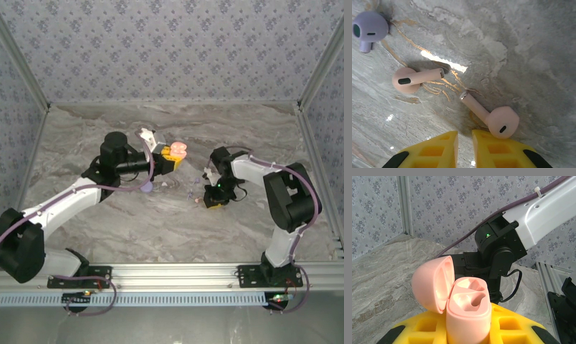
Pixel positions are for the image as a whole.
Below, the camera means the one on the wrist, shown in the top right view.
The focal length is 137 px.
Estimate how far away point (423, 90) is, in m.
0.090
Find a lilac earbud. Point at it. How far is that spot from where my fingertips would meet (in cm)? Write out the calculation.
Where the fingertips would meet: at (466, 135), depth ≈ 9.4 cm
Lilac earbud: at (368, 29), depth ≈ 6.4 cm
Ahead = object depth - fingertip depth = 6.4 - 9.4 = -3.0 cm
Right of the fingertips ≈ -4.7 cm
Down from the fingertips ≈ -6.1 cm
Distance = √(ahead² + right² + down²) = √((-3.0)² + (-4.7)² + (-6.1)²) = 8.3 cm
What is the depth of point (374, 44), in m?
0.085
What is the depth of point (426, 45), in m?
0.072
